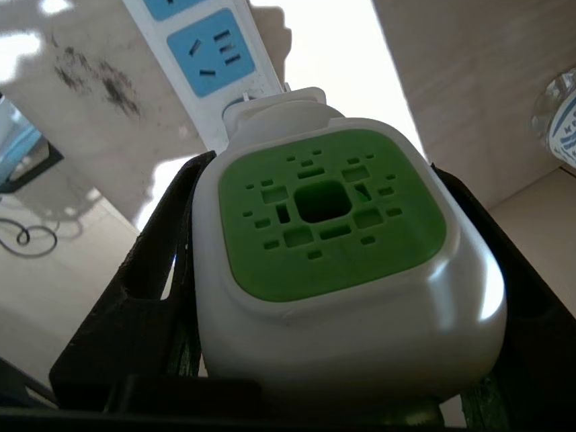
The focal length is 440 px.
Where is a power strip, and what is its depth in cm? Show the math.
Pixel: (186, 4)
Endpoints: (153, 52), (245, 0)
Size in pixels = sqrt((245 - 153)^2 + (52 - 0)^2) = 106 px
Physical size: about 5.3 cm
Depth = focal length * physical size / size in pixels = 440 * 5.3 / 106 = 22.0 cm
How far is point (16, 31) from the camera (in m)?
0.218
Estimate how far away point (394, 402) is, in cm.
7.0
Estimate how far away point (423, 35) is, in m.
0.275
